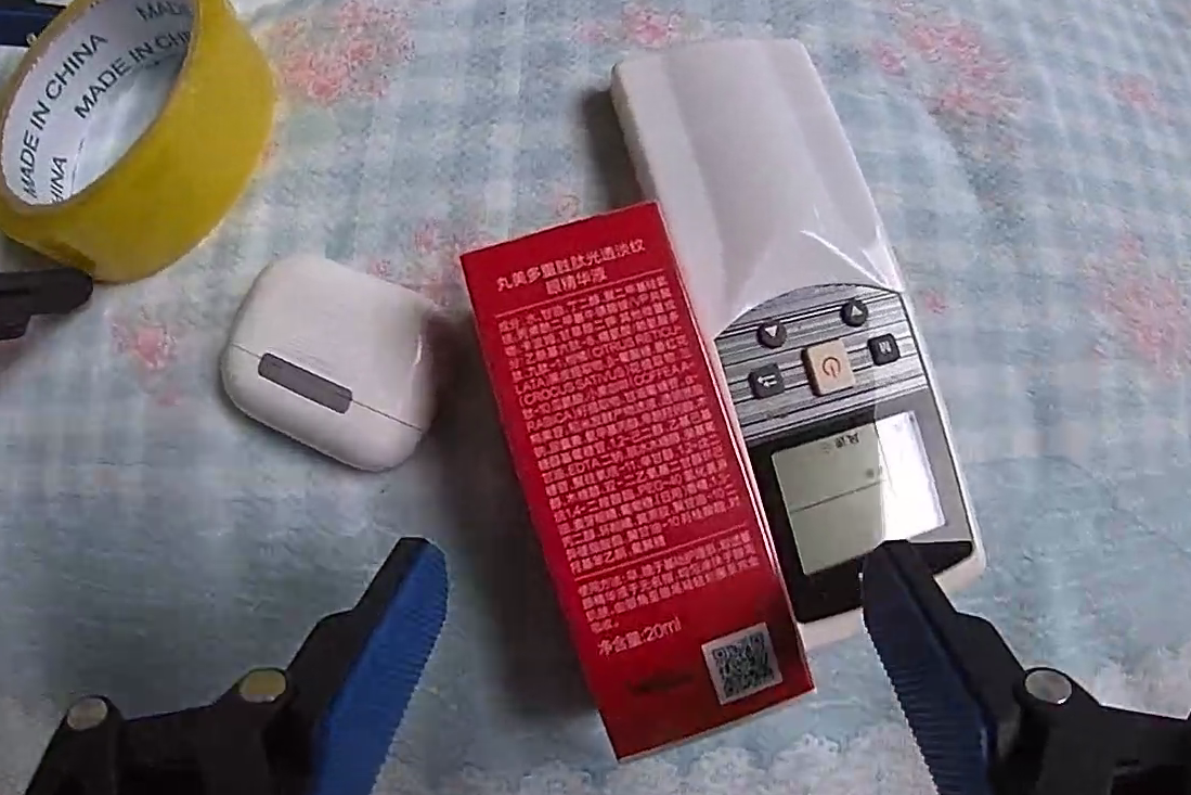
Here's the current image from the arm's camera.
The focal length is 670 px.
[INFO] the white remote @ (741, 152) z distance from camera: 16 cm
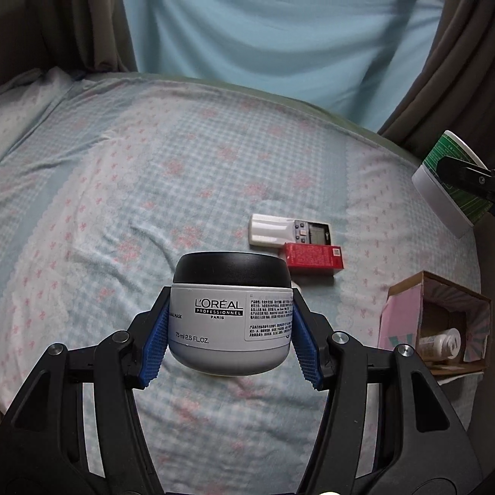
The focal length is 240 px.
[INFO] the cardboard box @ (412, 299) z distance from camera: 29 cm
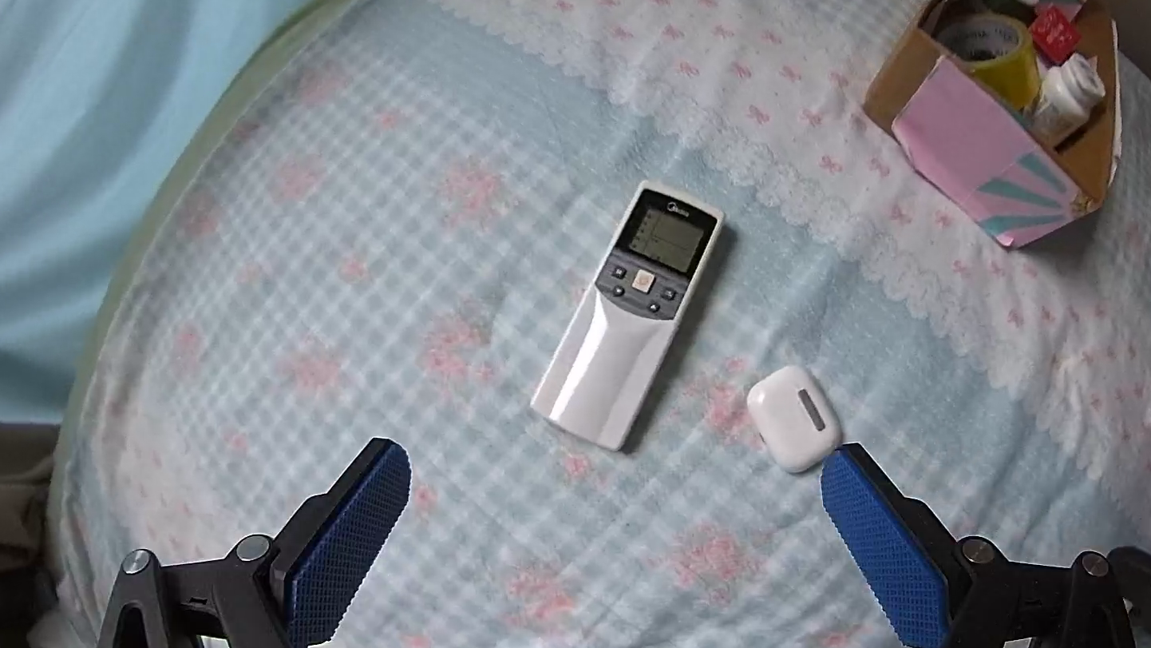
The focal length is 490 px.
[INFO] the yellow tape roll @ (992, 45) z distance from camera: 26 cm
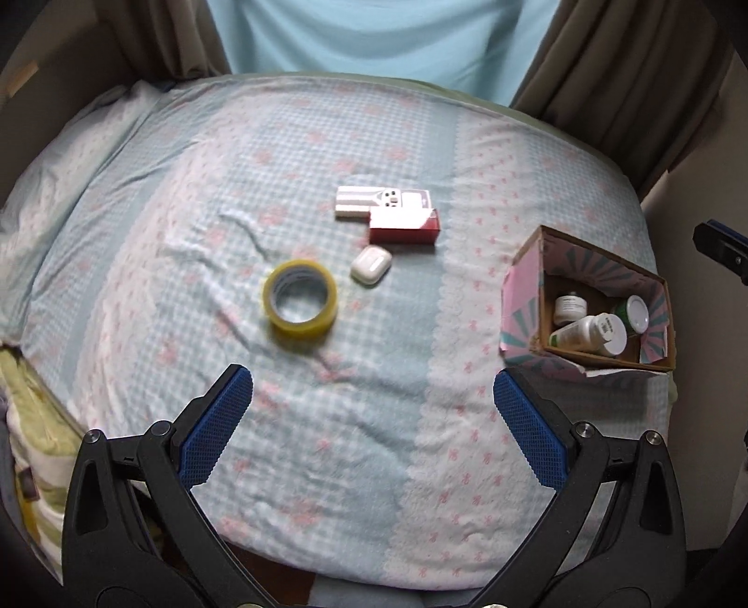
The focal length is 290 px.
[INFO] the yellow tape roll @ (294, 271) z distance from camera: 38 cm
